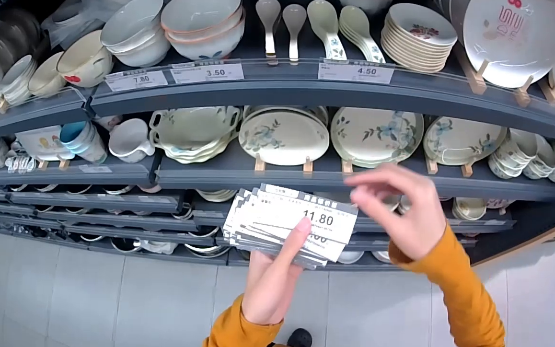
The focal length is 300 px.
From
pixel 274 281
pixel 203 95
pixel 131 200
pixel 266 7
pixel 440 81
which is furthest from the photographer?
pixel 131 200

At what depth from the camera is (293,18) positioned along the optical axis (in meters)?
0.428

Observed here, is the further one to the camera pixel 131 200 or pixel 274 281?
pixel 131 200

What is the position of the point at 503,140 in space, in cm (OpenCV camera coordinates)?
(52.8, -9.4, 53.6)

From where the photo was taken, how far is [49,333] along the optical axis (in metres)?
1.377

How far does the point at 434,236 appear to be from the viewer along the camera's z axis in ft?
0.842

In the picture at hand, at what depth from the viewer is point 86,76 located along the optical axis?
0.380 meters

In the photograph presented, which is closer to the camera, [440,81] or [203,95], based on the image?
[440,81]

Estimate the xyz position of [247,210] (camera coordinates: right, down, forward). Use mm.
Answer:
(-29, 36, 282)

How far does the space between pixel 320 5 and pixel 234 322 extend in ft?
1.489

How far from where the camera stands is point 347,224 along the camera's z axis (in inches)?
11.20

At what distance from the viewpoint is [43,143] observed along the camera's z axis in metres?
0.663

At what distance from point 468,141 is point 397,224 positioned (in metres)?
0.497

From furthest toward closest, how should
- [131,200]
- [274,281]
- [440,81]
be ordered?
[131,200]
[440,81]
[274,281]

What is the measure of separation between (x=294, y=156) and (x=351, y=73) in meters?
0.285

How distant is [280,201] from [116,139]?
570 mm

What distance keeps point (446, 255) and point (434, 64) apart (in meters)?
0.260

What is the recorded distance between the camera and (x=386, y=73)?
360 mm

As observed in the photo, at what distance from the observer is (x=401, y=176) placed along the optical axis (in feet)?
0.872

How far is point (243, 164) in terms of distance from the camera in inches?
25.61

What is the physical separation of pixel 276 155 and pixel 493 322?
20.52 inches

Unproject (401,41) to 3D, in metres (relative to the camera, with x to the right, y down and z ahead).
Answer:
(0.168, -0.183, 0.348)
